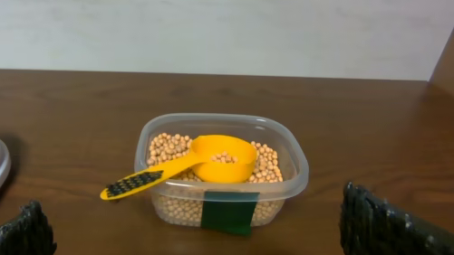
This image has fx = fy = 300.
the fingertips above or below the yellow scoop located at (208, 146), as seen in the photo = Below.
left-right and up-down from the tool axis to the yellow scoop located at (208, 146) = Right by 0.9 inches, down by 3.3 inches.
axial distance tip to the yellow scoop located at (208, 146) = 7.9 inches.
